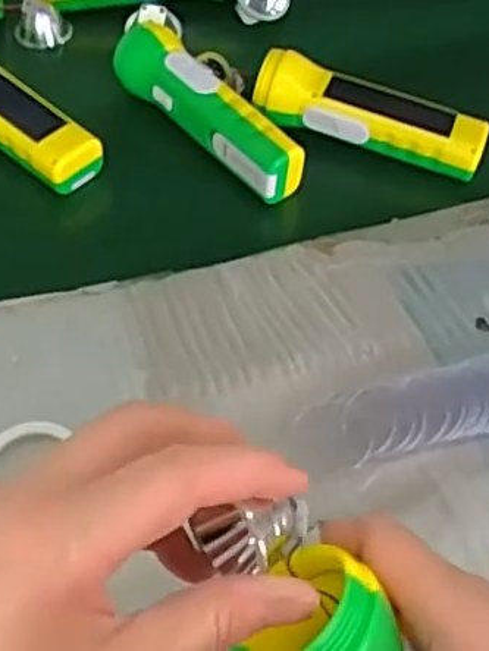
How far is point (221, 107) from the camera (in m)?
0.55
